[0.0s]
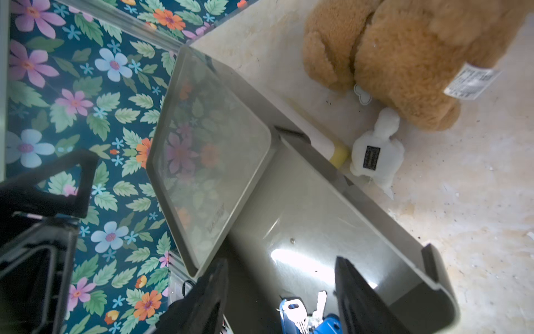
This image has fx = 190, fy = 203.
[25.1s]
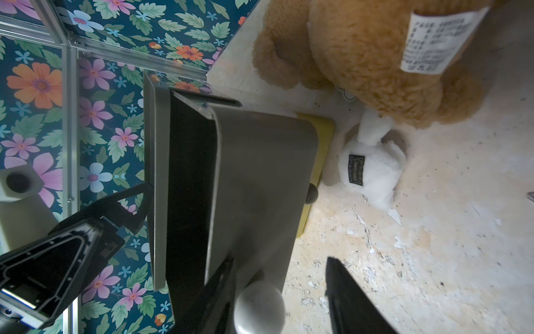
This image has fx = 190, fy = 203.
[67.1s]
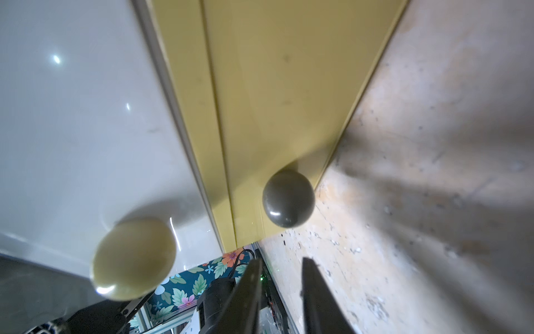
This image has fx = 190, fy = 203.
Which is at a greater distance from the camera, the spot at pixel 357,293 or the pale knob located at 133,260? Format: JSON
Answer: {"estimate": "spot at pixel 357,293"}
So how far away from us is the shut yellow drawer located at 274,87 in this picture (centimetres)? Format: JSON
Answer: {"estimate_cm": 6}
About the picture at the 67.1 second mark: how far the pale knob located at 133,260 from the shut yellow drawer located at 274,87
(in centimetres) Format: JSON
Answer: {"estimate_cm": 8}
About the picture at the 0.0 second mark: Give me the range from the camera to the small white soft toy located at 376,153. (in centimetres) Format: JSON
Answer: {"estimate_cm": 26}
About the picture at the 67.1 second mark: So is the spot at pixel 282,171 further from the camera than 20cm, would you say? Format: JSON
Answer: {"estimate": false}
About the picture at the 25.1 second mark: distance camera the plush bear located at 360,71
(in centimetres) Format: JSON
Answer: {"estimate_cm": 11}
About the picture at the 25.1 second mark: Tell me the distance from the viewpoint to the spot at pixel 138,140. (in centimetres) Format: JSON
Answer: {"estimate_cm": 68}
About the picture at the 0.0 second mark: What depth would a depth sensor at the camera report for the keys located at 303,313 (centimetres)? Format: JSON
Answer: {"estimate_cm": 21}
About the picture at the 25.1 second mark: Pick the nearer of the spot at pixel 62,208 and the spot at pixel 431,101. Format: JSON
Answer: {"estimate": "spot at pixel 431,101"}
